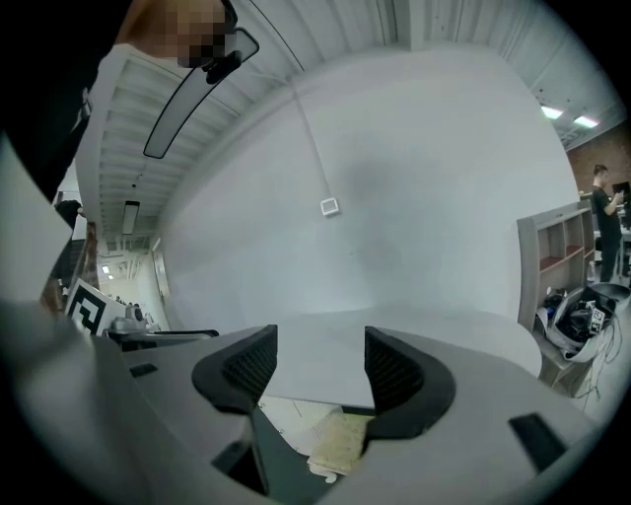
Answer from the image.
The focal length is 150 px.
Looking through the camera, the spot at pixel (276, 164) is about 92.1 cm away.
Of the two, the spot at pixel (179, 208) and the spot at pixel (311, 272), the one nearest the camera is the spot at pixel (311, 272).
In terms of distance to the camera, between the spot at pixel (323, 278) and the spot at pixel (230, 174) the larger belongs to the spot at pixel (230, 174).
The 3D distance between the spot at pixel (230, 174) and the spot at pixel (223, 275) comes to 93.8 cm.
